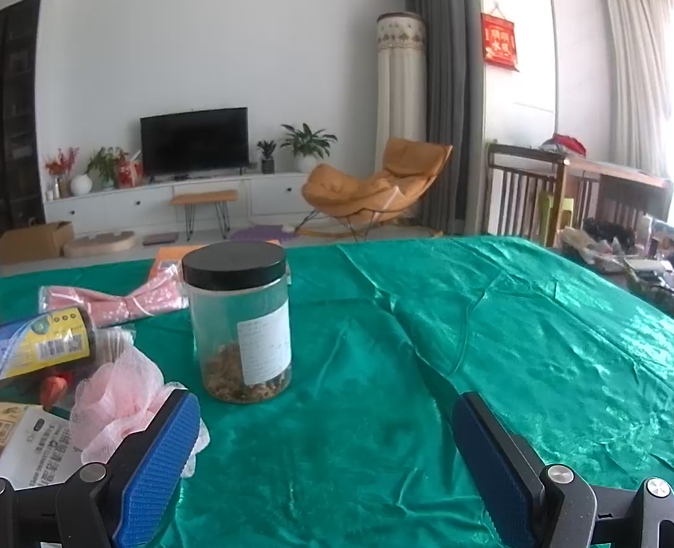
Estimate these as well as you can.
Depth estimate for the puff at <118, 400>, please. Answer in m.
Answer:
roughly 0.18m
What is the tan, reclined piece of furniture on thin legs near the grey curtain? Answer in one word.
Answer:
Chair
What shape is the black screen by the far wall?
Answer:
A flat rectangle.
Does the surface at <193, 297> lie farther from the camera than the surface at <510, 449>? (Y/N)
Answer:
Y
i need the depth for the surface at <190, 85>
Answer in m.
Answer:
roughly 2.57m
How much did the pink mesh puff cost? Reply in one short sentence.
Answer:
I can't tell its price from the photo.
Depth to the spot at <238, 323>, please. Answer in m.
Answer:
roughly 0.27m
